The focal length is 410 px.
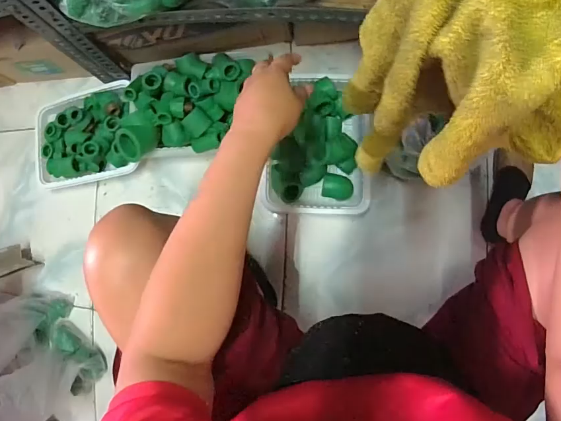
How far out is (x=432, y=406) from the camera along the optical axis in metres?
0.27

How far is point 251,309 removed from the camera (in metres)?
0.41

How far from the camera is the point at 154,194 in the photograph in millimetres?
815

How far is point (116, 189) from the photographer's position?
2.696 ft

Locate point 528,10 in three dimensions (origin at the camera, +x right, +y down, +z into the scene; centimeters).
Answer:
(13.5, -10.5, 16.8)

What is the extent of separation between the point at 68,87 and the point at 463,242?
938 millimetres

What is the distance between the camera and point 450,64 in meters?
0.23

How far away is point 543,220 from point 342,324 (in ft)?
0.82

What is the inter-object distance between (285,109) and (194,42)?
1.413ft

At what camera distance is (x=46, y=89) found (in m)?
0.86

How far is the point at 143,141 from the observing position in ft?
2.47

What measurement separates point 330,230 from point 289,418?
48.9 centimetres

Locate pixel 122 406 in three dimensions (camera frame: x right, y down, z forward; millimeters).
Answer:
(-105, 136, 240)

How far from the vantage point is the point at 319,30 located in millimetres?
740

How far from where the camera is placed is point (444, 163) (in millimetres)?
304

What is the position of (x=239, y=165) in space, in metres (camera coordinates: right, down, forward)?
(-0.033, -0.037, 0.330)
